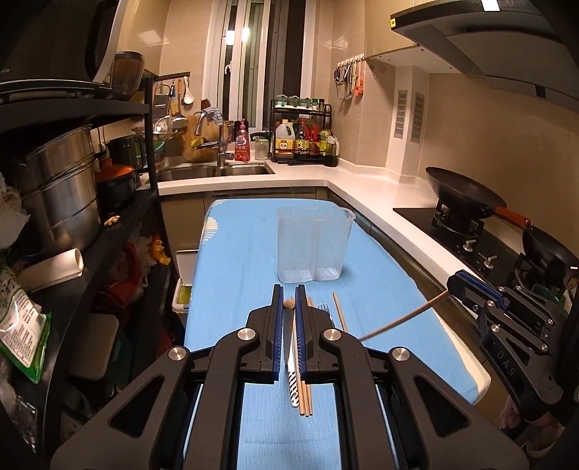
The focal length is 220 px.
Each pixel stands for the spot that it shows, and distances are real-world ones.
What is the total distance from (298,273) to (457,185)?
0.79m

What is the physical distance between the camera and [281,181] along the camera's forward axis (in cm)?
100.6

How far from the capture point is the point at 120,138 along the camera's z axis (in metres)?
0.70

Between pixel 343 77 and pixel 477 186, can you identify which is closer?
pixel 477 186

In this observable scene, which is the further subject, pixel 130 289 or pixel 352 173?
pixel 352 173

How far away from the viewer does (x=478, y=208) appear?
49.6cm

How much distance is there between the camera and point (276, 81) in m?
1.32

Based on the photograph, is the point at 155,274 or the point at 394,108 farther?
the point at 394,108

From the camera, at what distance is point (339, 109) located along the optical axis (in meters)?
1.24

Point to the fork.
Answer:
[324,308]

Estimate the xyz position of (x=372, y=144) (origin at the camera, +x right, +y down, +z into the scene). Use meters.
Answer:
(0.473, -0.520, 1.139)

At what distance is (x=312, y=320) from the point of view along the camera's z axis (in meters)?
0.09

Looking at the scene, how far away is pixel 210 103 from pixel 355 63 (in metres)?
1.00

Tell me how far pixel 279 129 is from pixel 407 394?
55.73 inches

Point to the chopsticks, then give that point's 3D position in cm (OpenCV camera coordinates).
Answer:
(307,397), at (2.4, 22.7, 25.0)

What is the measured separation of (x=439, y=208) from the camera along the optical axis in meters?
0.74

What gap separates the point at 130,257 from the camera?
0.66 m

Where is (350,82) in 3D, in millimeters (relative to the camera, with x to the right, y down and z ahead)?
(355, -898, 1055)

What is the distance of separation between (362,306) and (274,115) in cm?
128.6
